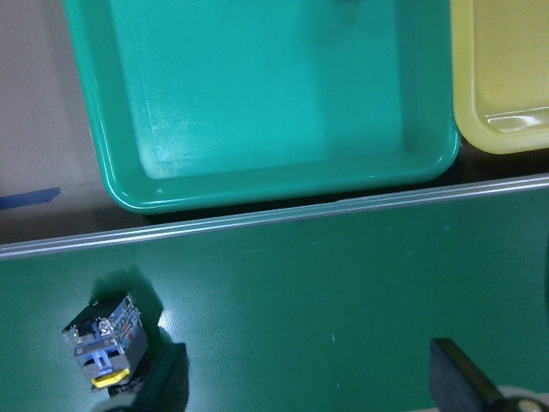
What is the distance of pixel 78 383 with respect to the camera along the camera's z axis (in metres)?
0.264

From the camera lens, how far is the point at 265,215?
9.81 inches

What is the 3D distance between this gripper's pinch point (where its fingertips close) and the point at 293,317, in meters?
0.096

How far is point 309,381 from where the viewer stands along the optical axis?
0.266 meters

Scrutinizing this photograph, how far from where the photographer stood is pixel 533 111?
290 mm

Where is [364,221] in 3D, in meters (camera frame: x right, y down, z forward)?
(0.053, 0.010, 0.241)

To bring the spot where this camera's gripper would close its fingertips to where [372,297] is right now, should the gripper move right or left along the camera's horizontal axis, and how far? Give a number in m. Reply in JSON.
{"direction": "right", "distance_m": 0.049}

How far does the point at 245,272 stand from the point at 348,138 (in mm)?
125

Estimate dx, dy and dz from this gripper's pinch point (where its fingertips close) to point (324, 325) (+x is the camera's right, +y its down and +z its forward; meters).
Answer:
(0.019, 0.019, 0.097)

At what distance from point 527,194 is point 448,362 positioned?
15.6 centimetres

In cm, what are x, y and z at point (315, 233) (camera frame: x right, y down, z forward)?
(2.4, 1.7, 24.2)

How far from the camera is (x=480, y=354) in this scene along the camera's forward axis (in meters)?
0.262

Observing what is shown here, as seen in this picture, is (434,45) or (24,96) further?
(24,96)

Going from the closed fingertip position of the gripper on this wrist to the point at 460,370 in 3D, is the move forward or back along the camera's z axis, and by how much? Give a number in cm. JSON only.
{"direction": "back", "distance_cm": 4.1}

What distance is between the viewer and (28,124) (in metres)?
0.292

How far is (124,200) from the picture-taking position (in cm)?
27.9

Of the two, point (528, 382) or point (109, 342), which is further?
point (528, 382)

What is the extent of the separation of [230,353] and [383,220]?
0.130m

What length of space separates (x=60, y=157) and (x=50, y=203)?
0.124 feet

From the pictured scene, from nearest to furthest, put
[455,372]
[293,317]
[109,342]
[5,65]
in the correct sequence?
[455,372] → [109,342] → [293,317] → [5,65]

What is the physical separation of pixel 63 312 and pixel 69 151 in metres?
0.119

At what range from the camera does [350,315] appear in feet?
0.838

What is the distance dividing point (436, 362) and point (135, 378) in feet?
0.603

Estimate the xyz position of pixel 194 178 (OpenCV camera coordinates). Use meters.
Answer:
(-0.061, -0.021, 0.298)

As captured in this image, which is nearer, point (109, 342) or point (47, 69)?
point (109, 342)

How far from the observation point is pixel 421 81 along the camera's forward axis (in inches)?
11.02

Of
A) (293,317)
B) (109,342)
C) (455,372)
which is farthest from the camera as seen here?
(293,317)
